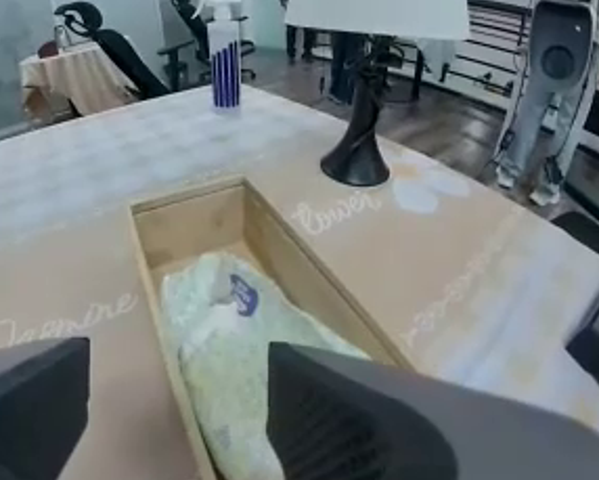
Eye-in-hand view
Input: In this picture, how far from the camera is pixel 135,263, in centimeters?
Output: 29.1
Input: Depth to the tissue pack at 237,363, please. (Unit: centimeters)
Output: 17.2
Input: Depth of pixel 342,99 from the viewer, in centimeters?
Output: 292.1
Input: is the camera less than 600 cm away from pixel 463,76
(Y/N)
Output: Y
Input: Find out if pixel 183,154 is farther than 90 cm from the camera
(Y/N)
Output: N
